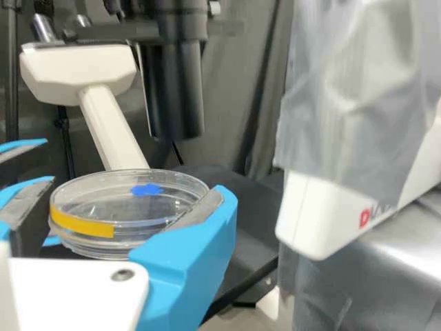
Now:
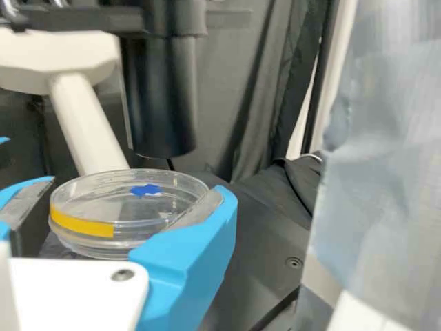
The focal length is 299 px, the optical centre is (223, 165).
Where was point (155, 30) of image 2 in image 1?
[168, 38]
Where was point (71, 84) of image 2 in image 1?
[97, 95]
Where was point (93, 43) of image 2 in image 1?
[115, 59]
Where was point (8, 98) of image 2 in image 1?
[38, 116]
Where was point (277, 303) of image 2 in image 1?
[277, 259]
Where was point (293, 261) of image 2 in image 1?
hidden
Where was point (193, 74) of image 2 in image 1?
[199, 73]
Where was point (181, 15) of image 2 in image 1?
[187, 26]
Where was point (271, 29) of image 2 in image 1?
[275, 40]
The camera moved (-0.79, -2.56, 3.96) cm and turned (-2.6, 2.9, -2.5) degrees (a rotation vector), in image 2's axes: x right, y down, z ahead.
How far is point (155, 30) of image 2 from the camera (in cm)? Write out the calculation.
Same point in image 1: (168, 38)
Lens distortion: small
Without the rotation = (168, 38) rotated by (2.6, -2.9, 2.5) degrees = (157, 18)
Parallax in y = 18 - 30 = -12 px
Pixels from centre = 18 - 165 = -147 px
Depth = (focal length * move down - pixels from centre * move ahead) / parallax = (299 * (-2.56) - (-147) * 3.96) / (-12) = (-765.44 - (-582.12)) / (-12) = -183.32 / (-12) = 15.3 cm
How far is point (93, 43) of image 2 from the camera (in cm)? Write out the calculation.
Same point in image 1: (115, 59)
Lens distortion: small
Without the rotation = (115, 59) rotated by (2.6, -2.9, 2.5) degrees = (101, 36)
Parallax in x = 101 - 93 = 8 px, too small to triangulate
Depth: about 34.2 cm
